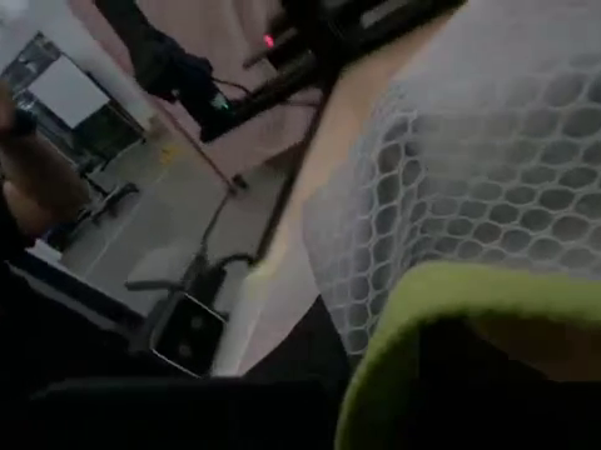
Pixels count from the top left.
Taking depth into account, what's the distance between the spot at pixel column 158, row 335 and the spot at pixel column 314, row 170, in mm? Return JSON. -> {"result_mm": 209}
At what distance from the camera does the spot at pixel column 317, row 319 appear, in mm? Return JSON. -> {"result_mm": 79}
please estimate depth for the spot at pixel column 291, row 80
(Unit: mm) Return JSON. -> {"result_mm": 583}
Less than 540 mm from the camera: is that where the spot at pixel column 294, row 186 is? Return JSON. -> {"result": true}
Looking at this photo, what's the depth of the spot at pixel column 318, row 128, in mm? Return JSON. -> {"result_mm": 461}
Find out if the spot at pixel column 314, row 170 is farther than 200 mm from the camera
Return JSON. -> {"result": true}
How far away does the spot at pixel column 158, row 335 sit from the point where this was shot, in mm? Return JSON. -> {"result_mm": 249}
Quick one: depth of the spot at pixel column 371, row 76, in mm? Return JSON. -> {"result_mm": 465}
